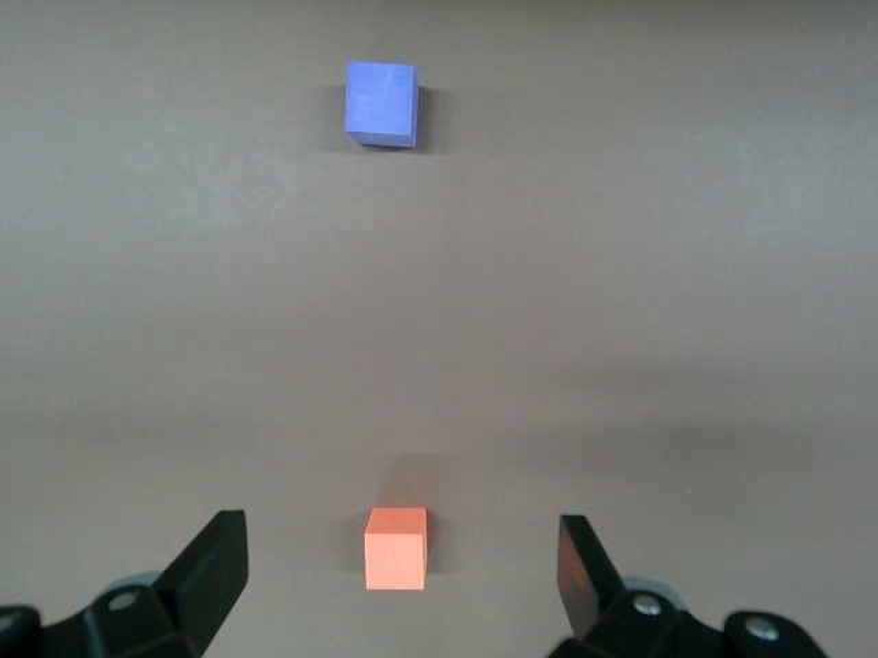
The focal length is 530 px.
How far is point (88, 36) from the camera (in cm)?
52.3
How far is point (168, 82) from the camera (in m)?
0.528
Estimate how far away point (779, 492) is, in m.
0.585
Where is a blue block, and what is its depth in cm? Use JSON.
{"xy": [382, 89], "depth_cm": 47.3}
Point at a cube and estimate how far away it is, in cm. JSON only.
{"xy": [394, 540], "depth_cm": 54.8}
